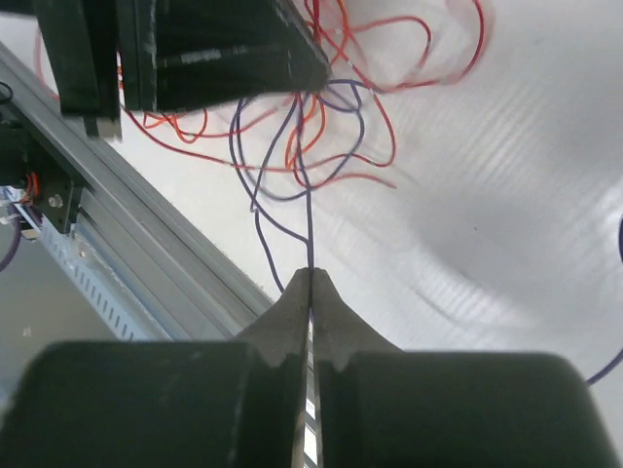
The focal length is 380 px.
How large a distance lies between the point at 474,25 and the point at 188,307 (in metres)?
0.27

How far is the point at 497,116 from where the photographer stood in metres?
0.18

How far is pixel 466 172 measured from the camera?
186mm

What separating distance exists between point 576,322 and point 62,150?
42.9cm

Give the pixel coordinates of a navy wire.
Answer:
[309,210]

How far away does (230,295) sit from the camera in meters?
0.28

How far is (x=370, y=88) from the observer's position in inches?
7.99

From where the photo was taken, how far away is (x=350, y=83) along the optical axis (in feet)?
0.68

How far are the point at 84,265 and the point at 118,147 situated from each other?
13.8 centimetres

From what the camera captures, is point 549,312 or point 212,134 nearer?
point 549,312

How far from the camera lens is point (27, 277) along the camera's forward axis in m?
0.46

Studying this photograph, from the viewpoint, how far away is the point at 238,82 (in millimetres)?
155

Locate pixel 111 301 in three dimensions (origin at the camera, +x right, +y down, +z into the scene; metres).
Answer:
(-0.196, 0.066, 0.363)

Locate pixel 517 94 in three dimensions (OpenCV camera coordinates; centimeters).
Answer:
(9.2, -6.3, 17.0)

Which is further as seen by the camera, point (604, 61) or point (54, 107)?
point (54, 107)

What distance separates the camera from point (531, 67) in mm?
166

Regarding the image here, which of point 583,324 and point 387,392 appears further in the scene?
point 583,324

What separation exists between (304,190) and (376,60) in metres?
0.08
